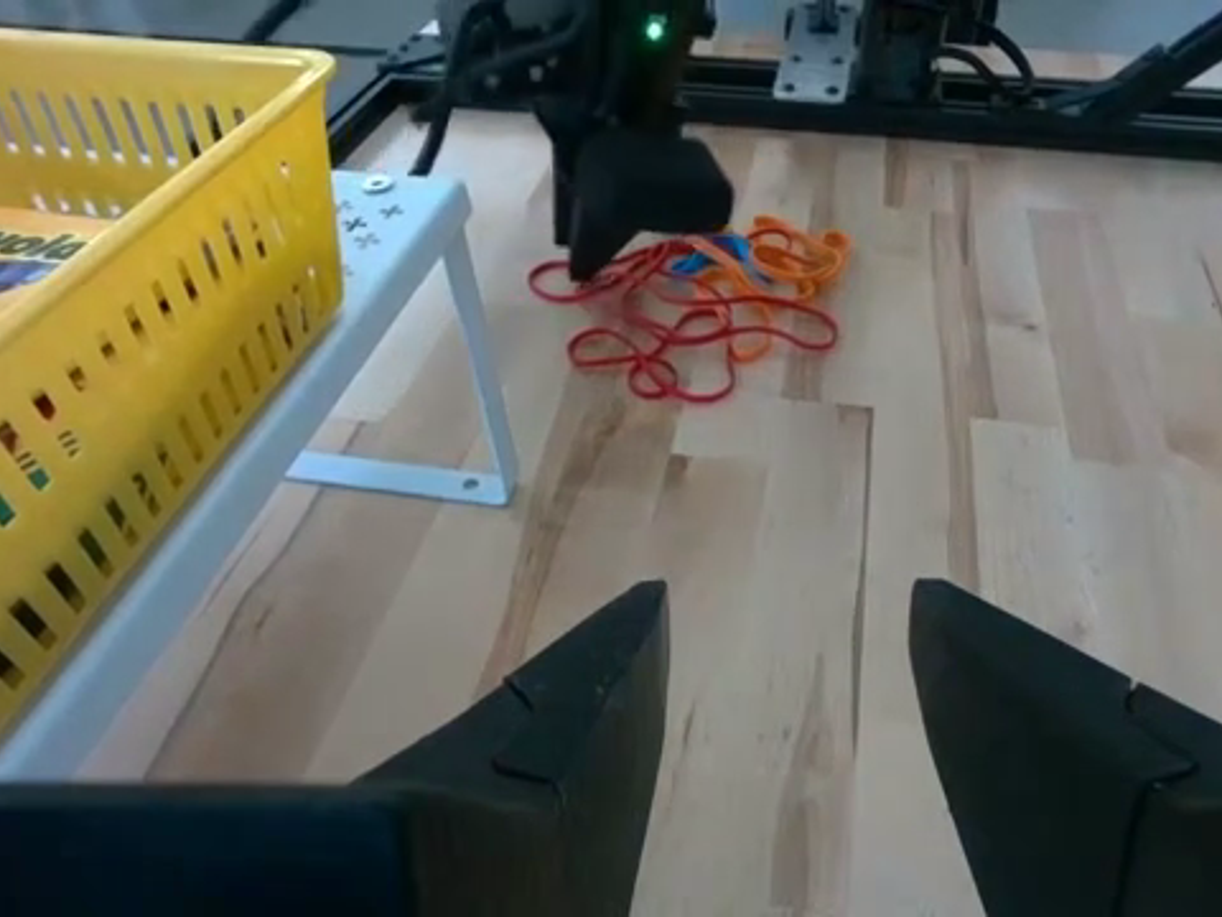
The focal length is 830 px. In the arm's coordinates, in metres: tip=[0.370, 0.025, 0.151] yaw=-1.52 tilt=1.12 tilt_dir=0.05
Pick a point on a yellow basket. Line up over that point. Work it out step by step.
Yellow basket: at (77, 416)
Going straight down, the gripper lands: below the image
Error right in the image: about -0.110 m
Error up in the image: about 0.033 m
Image right, in the arm's axes = (cos(yaw), sin(yaw)) = (cos(-1.52), sin(-1.52)) = (0.051, -0.999)
Image up, in the arm's axes = (-sin(yaw), cos(yaw)) = (0.999, 0.051)
Move = error right * image right + error up * image up = -0.110 * (0.051, -0.999) + 0.033 * (0.999, 0.051) = (0.027, 0.112) m
Target = tip + move = (0.370, 0.025) + (0.027, 0.112) = (0.397, 0.137) m
Length of the move = sqrt(0.027^2 + 0.112^2) = 0.115 m
Lined up already (within 0.02 m)? 0.115 >= 0.02, so no
